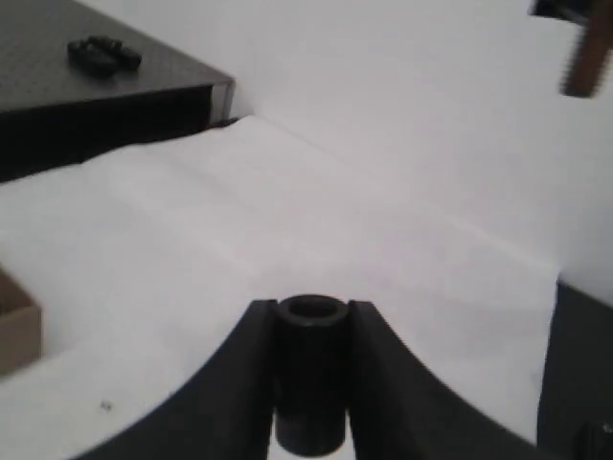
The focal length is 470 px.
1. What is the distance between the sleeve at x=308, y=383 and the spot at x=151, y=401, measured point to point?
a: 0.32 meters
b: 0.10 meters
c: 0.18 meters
a
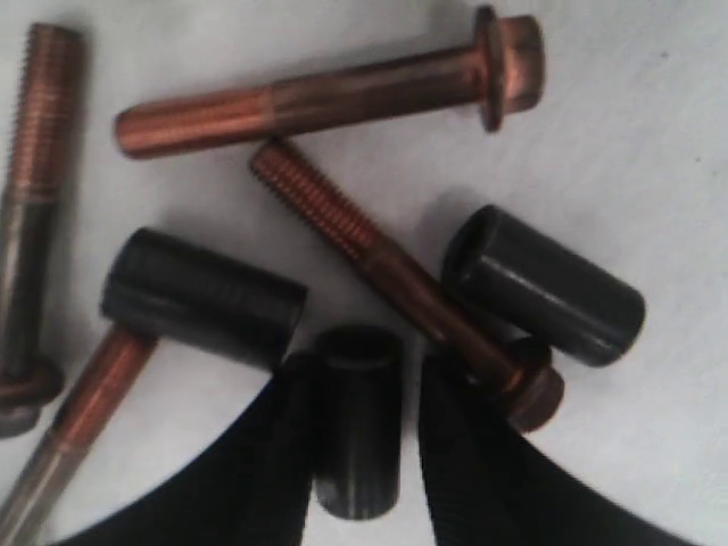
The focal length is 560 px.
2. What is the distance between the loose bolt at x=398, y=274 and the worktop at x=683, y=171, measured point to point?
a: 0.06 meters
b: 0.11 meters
a
